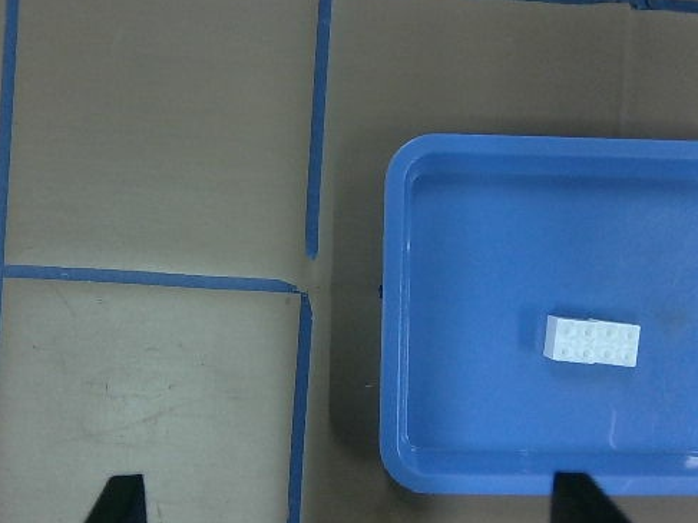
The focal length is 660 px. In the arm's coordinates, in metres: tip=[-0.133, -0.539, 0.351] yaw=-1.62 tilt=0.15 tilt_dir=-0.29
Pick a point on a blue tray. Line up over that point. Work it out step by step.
Blue tray: pixel (512, 231)
Where the gripper would land: (304, 330)
Error right in the image ≈ 0.165 m
Error up in the image ≈ 0.074 m
Image right, in the arm's axes = (cos(yaw), sin(yaw)) = (cos(-1.62), sin(-1.62)) = (-0.049, -0.999)
Image up, in the arm's axes = (-sin(yaw), cos(yaw)) = (0.999, -0.049)
Move = error right · image right + error up · image up = 0.165 · (-0.049, -0.999) + 0.074 · (0.999, -0.049) = (0.066, -0.168) m
Goal = tip + move = (-0.133, -0.539) + (0.066, -0.168) = (-0.067, -0.707) m
Length of the move = √(0.066² + (-0.168)²) = 0.180 m
Lined up before the move (within 0.02 m)? 0.180 ≥ 0.02, so no
